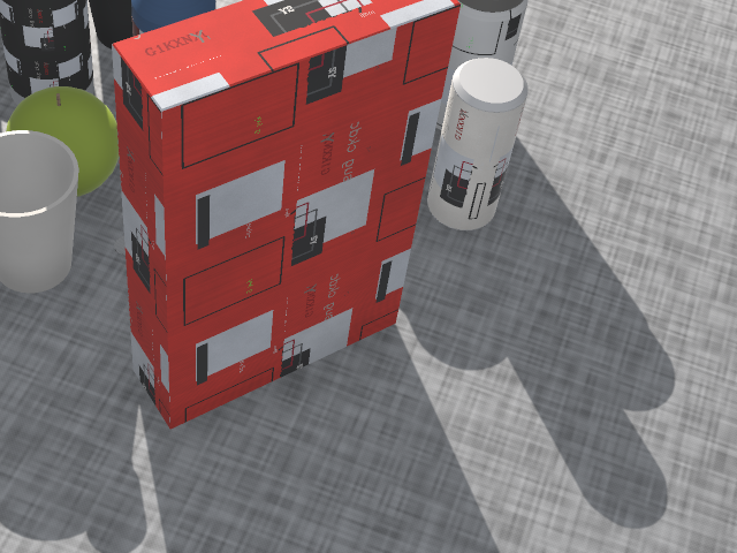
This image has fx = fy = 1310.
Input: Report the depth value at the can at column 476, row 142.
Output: 91.3 cm
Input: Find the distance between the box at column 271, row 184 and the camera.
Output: 72.4 cm
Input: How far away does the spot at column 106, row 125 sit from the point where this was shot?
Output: 93.6 cm
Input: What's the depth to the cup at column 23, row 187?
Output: 91.1 cm
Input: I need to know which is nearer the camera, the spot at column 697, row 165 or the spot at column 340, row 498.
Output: the spot at column 340, row 498
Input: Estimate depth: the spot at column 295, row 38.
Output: 67.0 cm
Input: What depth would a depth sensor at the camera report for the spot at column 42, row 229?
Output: 85.4 cm
